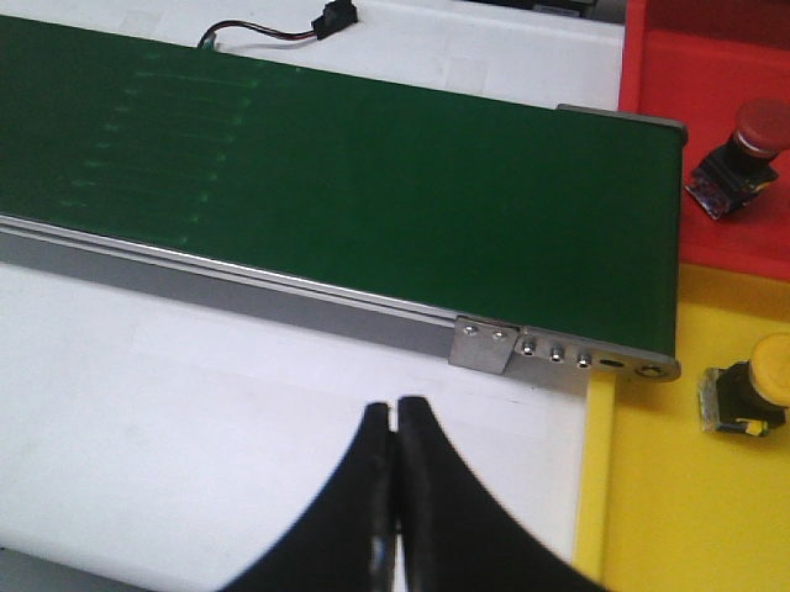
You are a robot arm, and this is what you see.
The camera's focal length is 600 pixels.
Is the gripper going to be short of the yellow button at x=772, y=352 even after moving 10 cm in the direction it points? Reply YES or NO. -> YES
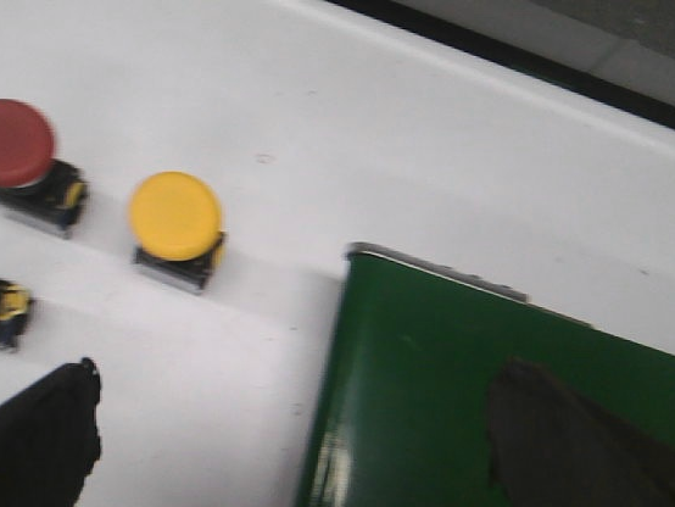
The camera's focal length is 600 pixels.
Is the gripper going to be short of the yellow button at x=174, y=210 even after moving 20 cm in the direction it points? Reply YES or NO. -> NO
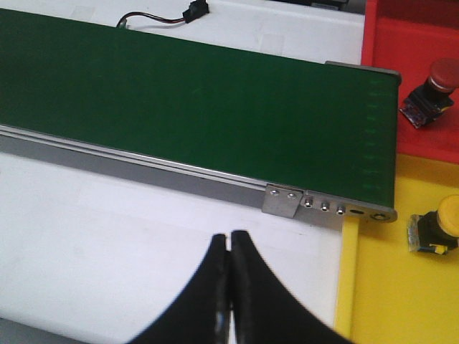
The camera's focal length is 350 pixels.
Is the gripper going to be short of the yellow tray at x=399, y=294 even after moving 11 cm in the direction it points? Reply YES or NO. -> YES
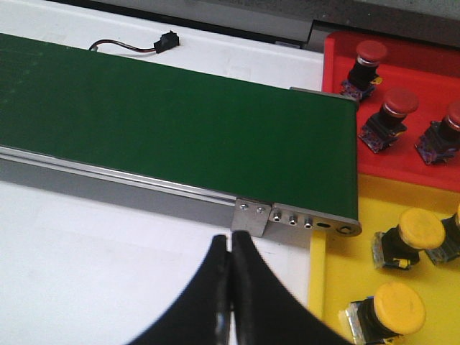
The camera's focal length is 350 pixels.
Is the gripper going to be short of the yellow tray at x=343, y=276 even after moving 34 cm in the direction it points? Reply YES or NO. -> NO
